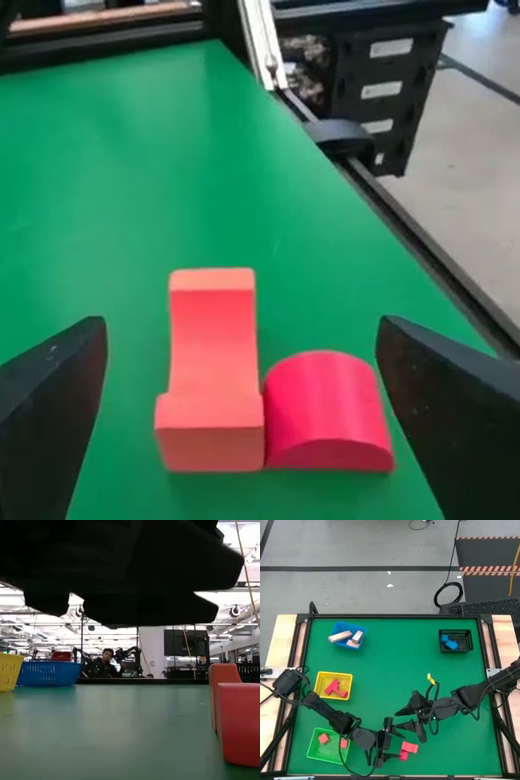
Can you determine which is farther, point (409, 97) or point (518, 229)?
point (518, 229)

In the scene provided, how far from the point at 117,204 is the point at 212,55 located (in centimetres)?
22.6

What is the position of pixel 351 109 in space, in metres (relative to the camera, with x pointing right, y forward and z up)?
(0.096, 0.522, 0.163)

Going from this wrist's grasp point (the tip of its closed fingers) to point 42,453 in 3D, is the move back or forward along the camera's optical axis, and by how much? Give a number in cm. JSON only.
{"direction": "back", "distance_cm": 4.0}

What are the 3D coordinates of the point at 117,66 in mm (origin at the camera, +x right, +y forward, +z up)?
(-124, 393, 167)

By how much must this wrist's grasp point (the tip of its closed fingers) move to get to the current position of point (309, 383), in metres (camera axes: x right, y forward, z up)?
(0.019, 0.034, -0.017)

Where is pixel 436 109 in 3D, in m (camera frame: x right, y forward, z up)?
(0.740, 2.100, 0.641)

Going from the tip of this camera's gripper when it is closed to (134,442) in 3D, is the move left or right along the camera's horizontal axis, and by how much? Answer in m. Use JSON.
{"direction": "left", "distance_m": 0.036}

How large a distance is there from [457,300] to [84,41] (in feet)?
1.245

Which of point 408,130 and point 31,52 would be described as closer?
point 31,52

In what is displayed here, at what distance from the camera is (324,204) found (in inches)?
9.70

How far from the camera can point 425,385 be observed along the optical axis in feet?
0.302

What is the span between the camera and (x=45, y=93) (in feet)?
1.158

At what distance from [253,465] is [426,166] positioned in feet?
5.758

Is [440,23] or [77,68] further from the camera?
[440,23]

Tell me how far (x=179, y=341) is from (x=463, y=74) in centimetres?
260.6

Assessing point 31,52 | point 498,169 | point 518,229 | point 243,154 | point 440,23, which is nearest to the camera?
point 243,154

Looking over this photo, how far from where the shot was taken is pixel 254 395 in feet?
0.446

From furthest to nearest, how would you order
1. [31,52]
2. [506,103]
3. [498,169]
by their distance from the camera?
[506,103] → [498,169] → [31,52]

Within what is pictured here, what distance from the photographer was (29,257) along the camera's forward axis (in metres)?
0.212

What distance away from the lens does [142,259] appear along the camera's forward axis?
21.3 centimetres

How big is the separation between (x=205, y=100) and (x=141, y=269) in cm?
18.1

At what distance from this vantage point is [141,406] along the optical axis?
0.515 feet

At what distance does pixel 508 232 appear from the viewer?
1479 mm

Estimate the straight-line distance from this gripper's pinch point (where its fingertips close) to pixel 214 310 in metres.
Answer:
0.041

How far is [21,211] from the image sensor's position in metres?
0.239

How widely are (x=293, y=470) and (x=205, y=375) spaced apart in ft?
0.130
